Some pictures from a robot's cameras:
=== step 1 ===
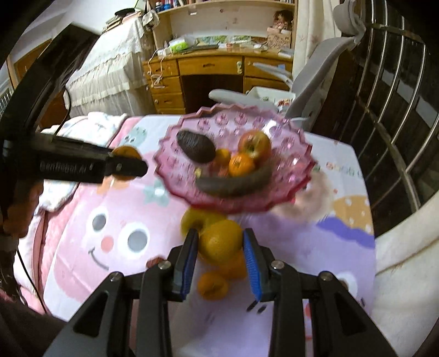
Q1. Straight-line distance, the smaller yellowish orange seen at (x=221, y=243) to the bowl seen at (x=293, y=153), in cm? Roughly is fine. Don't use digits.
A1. Twenty-four centimetres.

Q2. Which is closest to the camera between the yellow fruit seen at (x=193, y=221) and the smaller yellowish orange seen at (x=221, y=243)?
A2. The smaller yellowish orange.

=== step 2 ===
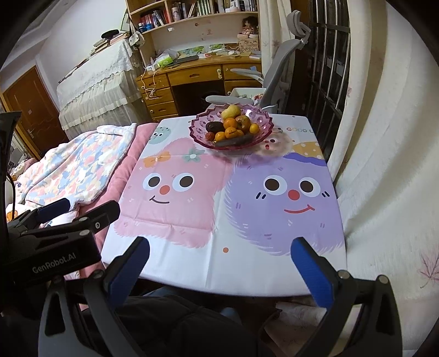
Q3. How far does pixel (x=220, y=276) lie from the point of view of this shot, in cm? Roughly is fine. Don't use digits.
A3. Thirty-three centimetres.

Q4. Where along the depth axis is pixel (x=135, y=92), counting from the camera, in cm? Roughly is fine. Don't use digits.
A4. One hundred thirty-five centimetres.

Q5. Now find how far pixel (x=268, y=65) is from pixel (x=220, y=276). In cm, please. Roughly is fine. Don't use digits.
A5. One hundred twenty-four centimetres.

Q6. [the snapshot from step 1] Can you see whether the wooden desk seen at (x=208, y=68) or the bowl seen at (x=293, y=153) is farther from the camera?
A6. The wooden desk.

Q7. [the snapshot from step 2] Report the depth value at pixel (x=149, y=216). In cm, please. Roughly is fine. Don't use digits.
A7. Forty-four centimetres.

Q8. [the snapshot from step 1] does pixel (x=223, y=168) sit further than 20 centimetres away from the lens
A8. Yes.

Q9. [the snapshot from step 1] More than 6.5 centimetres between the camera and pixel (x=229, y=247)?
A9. Yes.

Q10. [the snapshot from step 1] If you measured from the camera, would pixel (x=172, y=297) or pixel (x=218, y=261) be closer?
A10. Pixel (x=172, y=297).

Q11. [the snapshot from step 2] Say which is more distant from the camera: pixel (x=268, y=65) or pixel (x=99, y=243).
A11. Pixel (x=268, y=65).

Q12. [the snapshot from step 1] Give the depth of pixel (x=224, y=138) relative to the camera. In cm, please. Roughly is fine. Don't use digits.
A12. Thirty-six centimetres.

